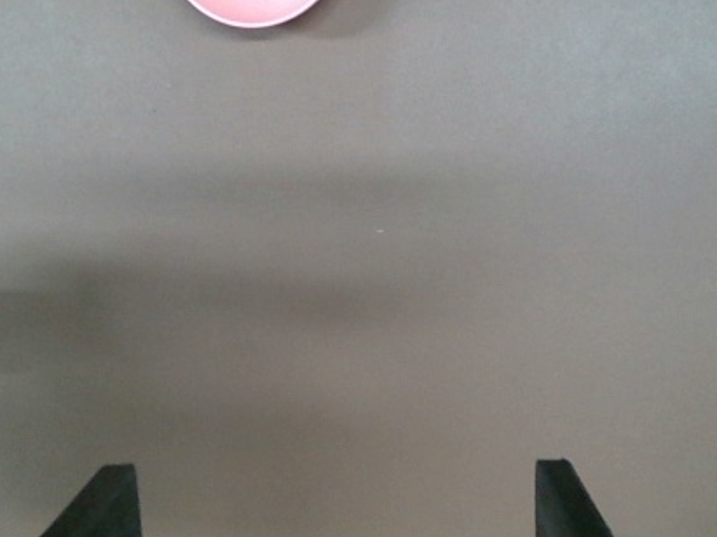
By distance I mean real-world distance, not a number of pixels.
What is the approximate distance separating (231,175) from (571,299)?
28.1 cm

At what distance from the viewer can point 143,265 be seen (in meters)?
0.572

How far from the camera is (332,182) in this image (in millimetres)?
523

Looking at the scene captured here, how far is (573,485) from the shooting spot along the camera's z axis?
13.5 centimetres

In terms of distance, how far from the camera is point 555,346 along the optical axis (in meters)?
0.521

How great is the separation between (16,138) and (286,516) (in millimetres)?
397

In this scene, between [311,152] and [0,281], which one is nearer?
[311,152]

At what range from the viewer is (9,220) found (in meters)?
0.586

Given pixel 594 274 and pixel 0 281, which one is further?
pixel 0 281

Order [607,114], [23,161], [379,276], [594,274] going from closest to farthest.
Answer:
1. [607,114]
2. [594,274]
3. [379,276]
4. [23,161]

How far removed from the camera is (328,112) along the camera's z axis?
1.672 feet

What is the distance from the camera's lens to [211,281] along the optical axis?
0.564 m

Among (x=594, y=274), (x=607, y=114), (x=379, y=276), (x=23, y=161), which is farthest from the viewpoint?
(x=23, y=161)

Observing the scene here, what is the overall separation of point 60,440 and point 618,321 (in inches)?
19.61

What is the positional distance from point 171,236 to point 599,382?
14.20 inches

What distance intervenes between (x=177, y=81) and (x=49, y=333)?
0.255 meters

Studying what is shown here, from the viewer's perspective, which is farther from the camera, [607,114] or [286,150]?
[286,150]

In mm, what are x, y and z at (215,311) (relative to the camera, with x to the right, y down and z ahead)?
(-118, 35, 570)

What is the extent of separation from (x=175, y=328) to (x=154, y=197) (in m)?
0.112

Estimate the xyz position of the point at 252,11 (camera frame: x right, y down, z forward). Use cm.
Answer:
(-7.7, -18.5, 47.7)

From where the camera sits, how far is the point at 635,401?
52.0 centimetres

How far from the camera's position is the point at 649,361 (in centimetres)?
51.0

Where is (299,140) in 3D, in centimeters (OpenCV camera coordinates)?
(-4.6, -10.0, 52.0)
